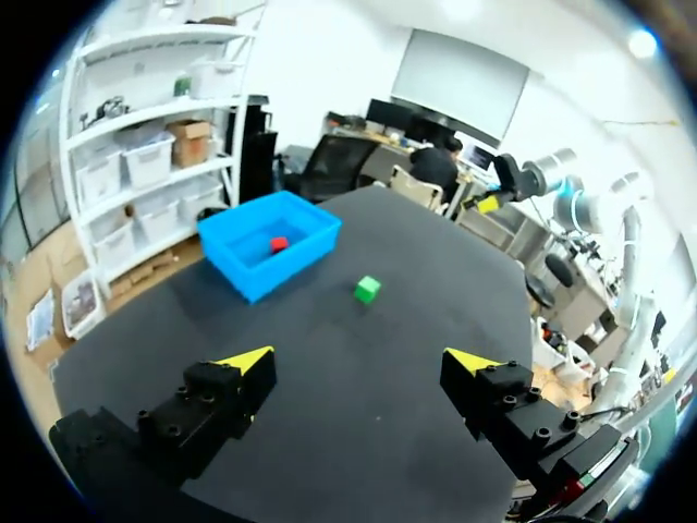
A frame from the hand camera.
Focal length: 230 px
i need the depth for the spot at pixel 400,131
[metres]
Approx. 2.750 m.
Which is further into the scene, the spot at pixel 380,240 or the spot at pixel 371,352?
The spot at pixel 380,240.
please estimate depth for the spot at pixel 408,434
[metres]
Approx. 0.236 m.
How much farther off is the spot at pixel 467,122 than the spot at pixel 278,270 (metres)?
Approx. 2.062 m.
Guess how far the spot at pixel 394,106 is from the lens. [metres]
Approx. 2.556 m.
Give the 3D distance separating the spot at pixel 380,240 and the spot at pixel 394,106. [metres]
Approx. 2.933 m.
